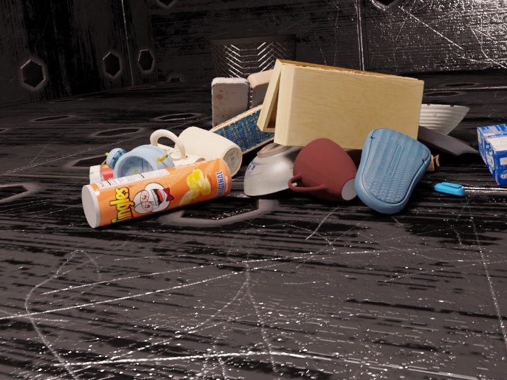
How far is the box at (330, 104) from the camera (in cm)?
104.7
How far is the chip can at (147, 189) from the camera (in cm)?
95.5
